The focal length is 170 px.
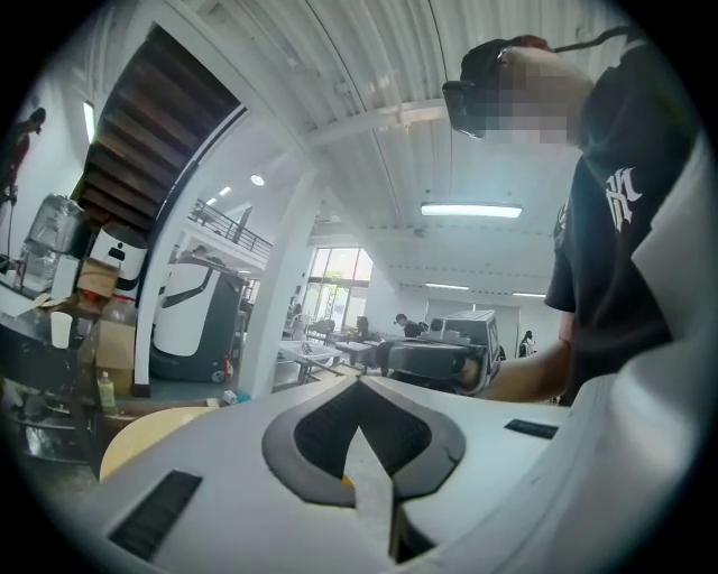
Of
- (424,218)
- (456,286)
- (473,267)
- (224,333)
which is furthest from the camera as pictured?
(456,286)

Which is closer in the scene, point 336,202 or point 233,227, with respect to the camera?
point 336,202

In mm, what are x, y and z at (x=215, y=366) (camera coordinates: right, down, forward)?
(-1276, 700, 1154)

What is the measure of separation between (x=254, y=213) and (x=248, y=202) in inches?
20.76

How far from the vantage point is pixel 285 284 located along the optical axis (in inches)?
55.29

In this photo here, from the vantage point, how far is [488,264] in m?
3.250

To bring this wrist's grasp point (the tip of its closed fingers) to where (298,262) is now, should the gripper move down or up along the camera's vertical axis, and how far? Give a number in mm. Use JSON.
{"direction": "up", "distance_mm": 282}

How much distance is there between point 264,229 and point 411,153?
687.0 cm

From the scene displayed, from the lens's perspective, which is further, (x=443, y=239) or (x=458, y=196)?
(x=443, y=239)

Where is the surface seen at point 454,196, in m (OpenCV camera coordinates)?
(1.216, -1.167, 1.866)

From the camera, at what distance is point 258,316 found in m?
1.288

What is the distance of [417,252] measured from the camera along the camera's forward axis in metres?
3.587

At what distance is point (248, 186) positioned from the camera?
490.0cm

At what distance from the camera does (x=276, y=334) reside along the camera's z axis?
1.345 metres

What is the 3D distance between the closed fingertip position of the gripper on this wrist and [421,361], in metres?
0.064

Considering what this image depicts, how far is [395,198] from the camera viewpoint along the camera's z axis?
2.190 meters

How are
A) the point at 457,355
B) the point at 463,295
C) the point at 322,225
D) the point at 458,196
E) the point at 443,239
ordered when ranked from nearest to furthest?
the point at 457,355
the point at 458,196
the point at 443,239
the point at 463,295
the point at 322,225

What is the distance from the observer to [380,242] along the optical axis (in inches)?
135.20

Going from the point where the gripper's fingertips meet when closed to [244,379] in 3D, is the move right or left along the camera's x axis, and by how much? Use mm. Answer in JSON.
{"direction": "left", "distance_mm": 997}

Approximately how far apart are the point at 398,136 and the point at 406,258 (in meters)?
2.851

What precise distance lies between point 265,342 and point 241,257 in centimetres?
606.4

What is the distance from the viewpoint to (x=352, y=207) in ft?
7.855

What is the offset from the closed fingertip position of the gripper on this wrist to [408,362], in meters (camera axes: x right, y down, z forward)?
(0.037, 0.016, 0.035)

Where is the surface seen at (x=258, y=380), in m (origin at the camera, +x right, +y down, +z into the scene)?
(-0.833, 0.768, 1.168)

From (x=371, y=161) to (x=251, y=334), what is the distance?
2.150 metres

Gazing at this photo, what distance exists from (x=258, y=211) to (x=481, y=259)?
7756 mm

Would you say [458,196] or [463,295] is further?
[463,295]
